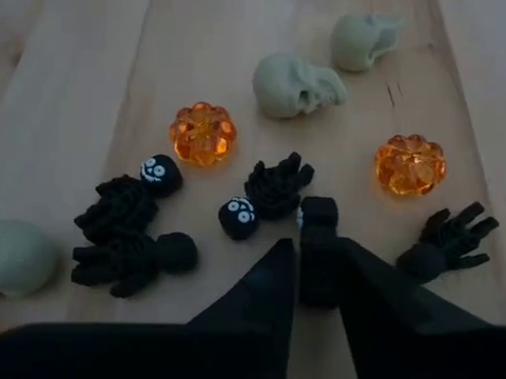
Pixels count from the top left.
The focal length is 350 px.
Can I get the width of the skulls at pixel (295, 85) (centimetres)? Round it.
Close to 2 cm.
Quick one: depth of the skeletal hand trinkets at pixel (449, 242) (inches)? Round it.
Roughly 4 in.
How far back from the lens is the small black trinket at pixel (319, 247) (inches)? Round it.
The depth is 4 in.
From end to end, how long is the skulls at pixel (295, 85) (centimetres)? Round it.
Best guess, 3 cm.
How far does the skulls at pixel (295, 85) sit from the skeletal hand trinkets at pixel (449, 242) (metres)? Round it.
Just about 0.07 m.
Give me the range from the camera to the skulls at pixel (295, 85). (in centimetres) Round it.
Around 12 cm.
